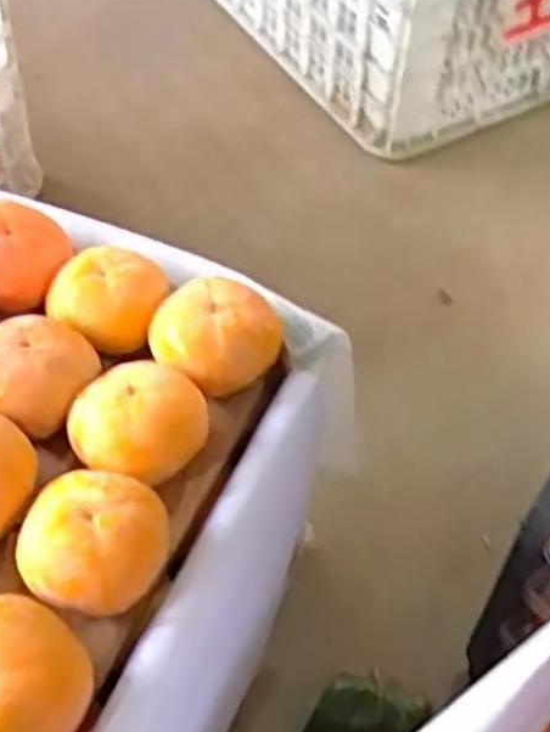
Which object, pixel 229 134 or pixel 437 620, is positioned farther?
pixel 229 134

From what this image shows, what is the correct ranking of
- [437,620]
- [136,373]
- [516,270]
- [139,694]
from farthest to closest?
1. [516,270]
2. [437,620]
3. [136,373]
4. [139,694]

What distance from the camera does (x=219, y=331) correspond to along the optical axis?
46.1 centimetres

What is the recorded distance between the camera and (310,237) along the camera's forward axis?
831mm

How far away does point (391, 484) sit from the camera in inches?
28.22

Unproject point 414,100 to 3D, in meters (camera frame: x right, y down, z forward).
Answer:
(0.135, -0.258, 0.909)

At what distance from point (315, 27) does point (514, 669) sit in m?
0.74

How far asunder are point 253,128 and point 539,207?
11.61 inches

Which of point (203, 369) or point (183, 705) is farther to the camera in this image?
point (203, 369)

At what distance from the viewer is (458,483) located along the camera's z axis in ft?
2.40

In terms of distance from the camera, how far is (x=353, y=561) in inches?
27.17

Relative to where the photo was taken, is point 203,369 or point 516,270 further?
point 516,270

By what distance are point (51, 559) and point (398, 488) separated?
0.38 m

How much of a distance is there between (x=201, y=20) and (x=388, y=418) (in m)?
0.61

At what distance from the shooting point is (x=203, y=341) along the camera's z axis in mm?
458

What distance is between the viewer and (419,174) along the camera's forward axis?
0.90 metres

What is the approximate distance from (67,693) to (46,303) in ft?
0.66

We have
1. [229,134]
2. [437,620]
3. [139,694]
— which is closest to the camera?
[139,694]

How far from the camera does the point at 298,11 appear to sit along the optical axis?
98.6cm

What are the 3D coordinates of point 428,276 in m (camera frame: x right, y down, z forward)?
(0.136, -0.079, 0.828)

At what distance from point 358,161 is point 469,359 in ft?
0.79

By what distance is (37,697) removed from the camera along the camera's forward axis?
0.35m

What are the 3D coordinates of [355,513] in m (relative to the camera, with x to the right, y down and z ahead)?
(0.060, 0.109, 0.702)
